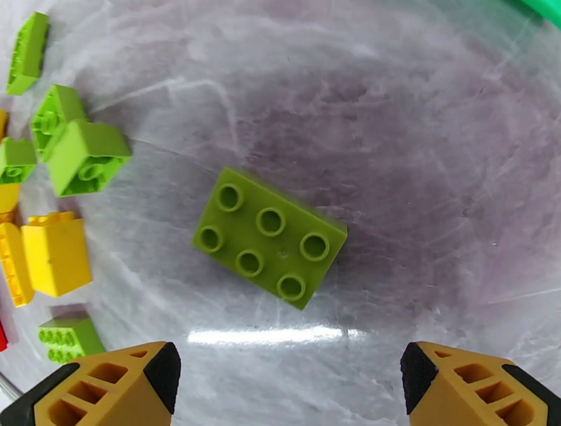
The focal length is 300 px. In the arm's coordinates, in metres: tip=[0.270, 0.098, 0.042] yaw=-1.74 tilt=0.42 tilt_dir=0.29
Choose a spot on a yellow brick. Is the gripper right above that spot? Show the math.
Yellow brick: pixel (56, 253)
Spot straight below the gripper: (307, 321)
Error right in the picture ≈ -0.127 m
Error up in the picture ≈ 0.027 m
Picture right, in the arm's axes = (cos(yaw), sin(yaw)) = (cos(-1.74), sin(-1.74)) = (-0.168, -0.986)
Picture up, in the arm's axes = (-sin(yaw), cos(yaw)) = (0.986, -0.168)
Move = error right × picture right + error up × picture up = -0.127 × (-0.168, -0.986) + 0.027 × (0.986, -0.168) = (0.048, 0.121) m
New position = tip + move = (0.270, 0.098) + (0.048, 0.121) = (0.318, 0.219) m
Distance to move = √(0.048² + 0.121²) = 0.130 m
Lined up (within 0.02 m)? 0.130 ≥ 0.02, so no
